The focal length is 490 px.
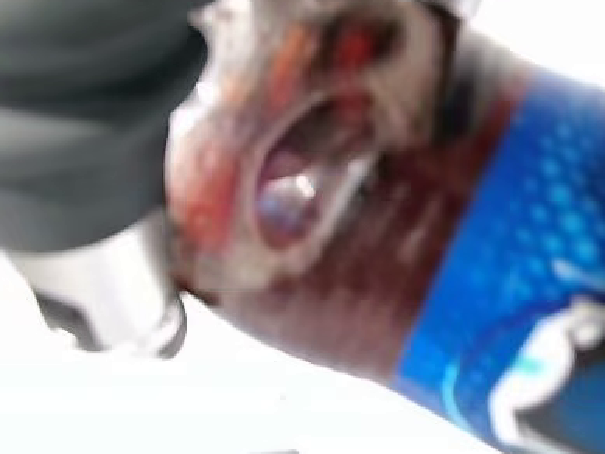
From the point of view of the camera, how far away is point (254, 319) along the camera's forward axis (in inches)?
4.62

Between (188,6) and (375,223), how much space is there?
0.189ft

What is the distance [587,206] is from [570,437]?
0.124 ft

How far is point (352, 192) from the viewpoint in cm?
10.5

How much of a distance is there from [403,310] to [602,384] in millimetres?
34

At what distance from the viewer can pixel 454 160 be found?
0.097 m

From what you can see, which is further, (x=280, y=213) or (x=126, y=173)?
(x=280, y=213)

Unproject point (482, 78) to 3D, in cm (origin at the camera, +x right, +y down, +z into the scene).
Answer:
(3.7, -3.1, 10.2)

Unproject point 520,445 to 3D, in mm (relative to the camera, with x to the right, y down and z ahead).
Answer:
(37, 37, 87)

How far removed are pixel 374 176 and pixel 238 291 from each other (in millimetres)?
42

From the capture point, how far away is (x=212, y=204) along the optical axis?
4.49 inches

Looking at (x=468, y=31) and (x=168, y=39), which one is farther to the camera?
(x=468, y=31)

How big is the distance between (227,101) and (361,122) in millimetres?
29

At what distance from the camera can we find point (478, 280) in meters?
0.090

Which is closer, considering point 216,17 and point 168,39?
point 168,39

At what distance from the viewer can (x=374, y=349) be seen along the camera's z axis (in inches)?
4.14

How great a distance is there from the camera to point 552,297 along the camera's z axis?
0.085 meters

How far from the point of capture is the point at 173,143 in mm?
103

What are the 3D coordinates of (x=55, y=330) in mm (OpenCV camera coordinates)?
(-50, 21, 99)

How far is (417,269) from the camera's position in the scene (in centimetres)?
9.6
